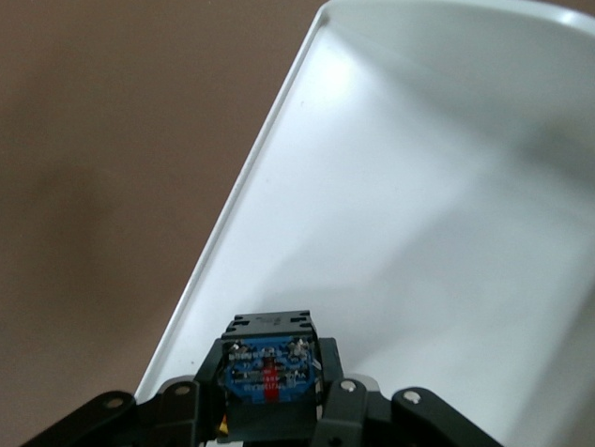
range offset point (85, 320) behind the red button at (269, 369): 20 centimetres
point (175, 22) depth: 31 centimetres
point (211, 12) distance to camera: 31 centimetres
point (390, 259) depth from viewpoint: 18 centimetres
